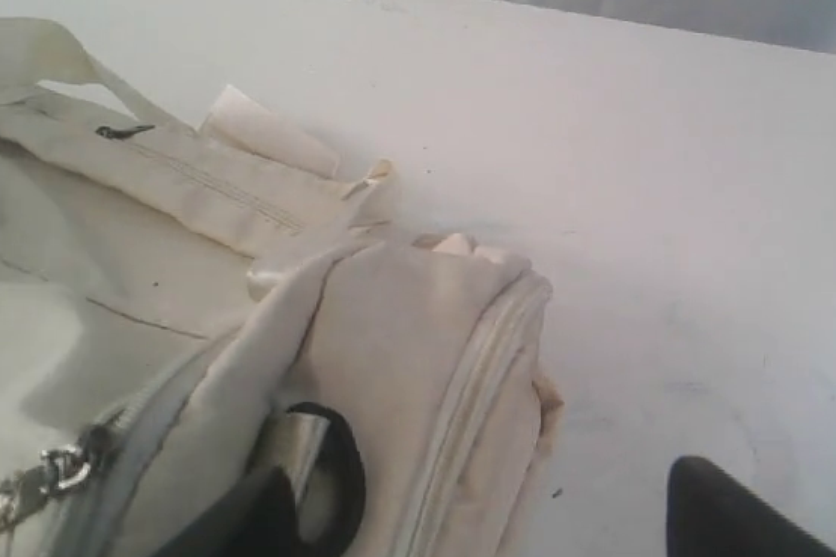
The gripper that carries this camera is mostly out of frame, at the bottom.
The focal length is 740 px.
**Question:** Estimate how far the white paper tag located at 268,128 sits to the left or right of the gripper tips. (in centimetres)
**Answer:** left 13.0

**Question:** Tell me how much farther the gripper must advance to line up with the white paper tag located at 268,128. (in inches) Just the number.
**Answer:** 16.1

